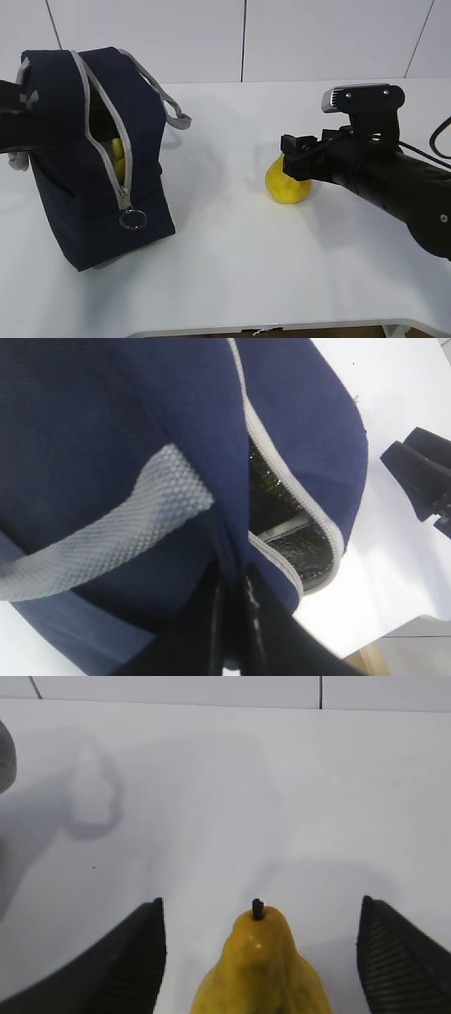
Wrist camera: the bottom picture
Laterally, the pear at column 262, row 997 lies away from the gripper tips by 0.1 centimetres right.
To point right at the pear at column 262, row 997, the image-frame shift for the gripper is down.
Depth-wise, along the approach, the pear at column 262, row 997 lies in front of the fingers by 1.2 centimetres.
